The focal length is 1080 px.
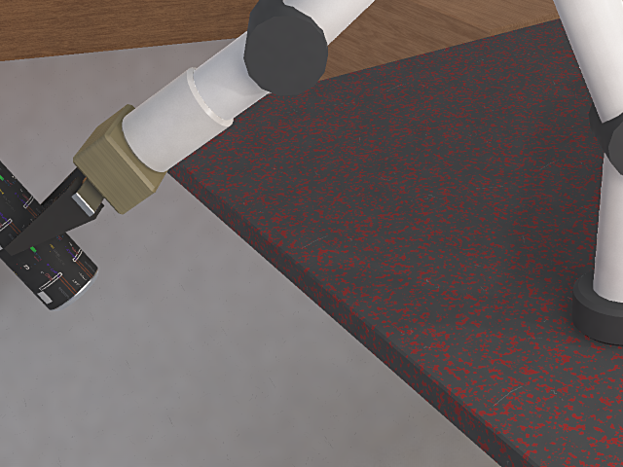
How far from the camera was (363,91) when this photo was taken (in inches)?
56.34

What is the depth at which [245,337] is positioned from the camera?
7.557 ft

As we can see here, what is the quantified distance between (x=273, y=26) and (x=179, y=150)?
0.126 metres

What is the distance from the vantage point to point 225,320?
2.364 m

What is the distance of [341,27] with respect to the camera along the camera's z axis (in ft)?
2.510

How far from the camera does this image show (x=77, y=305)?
244.9cm

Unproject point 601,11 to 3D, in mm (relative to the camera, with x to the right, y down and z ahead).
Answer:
(206, -158, 775)

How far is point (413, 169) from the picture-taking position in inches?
47.84

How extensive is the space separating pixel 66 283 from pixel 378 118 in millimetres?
584

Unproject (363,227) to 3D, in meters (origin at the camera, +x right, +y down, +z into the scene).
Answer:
(0.053, -0.006, 1.103)

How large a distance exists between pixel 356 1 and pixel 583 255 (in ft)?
1.320

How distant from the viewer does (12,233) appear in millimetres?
854

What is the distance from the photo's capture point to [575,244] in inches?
41.31

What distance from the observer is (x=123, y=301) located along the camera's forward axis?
2457mm

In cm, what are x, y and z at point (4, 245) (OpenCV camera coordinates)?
(-24.5, 1.0, 85.8)
